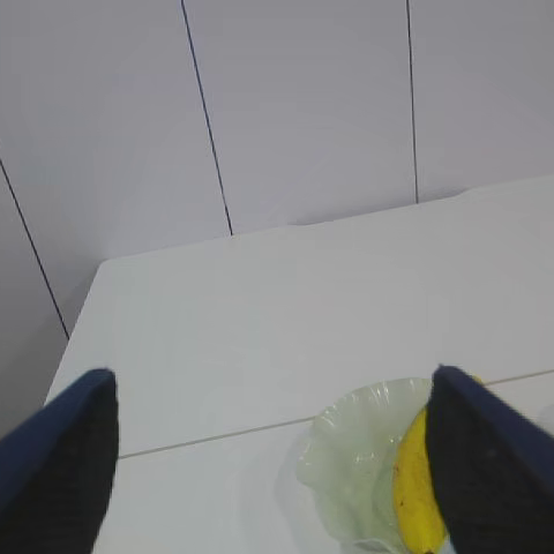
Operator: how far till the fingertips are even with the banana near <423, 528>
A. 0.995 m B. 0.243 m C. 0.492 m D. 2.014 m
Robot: B
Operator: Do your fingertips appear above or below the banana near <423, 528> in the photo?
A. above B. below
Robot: A
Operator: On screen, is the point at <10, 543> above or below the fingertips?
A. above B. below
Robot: B
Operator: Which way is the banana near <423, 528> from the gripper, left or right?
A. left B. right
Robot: B
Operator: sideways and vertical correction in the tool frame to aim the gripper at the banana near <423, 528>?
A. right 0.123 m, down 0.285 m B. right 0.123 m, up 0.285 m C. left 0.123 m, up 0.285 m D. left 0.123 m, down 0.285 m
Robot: A
